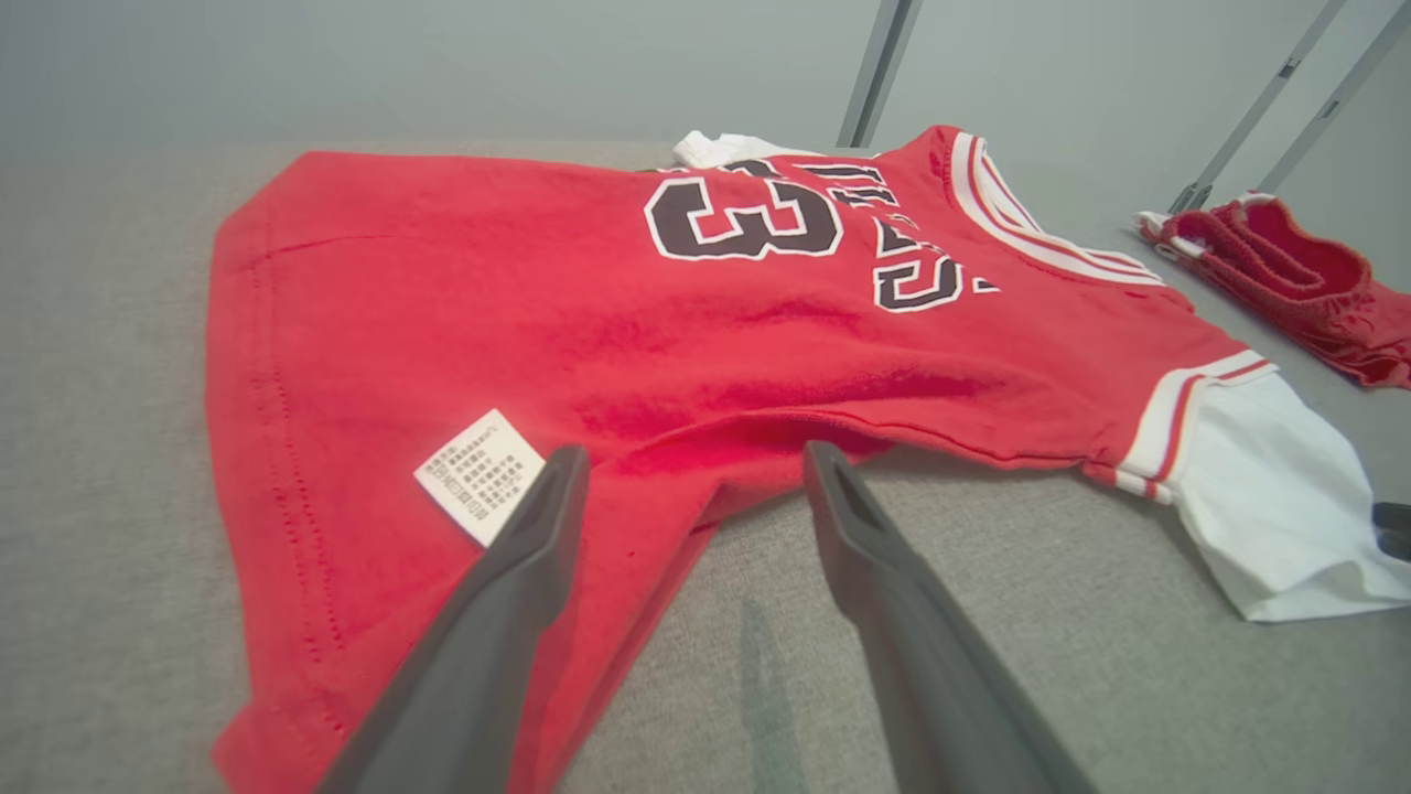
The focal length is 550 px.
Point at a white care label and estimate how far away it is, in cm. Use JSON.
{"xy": [477, 475], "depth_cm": 13.8}
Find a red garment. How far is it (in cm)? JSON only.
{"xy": [698, 318], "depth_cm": 18.9}
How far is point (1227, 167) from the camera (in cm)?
109.6
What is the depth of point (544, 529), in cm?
8.0
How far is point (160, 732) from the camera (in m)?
0.099
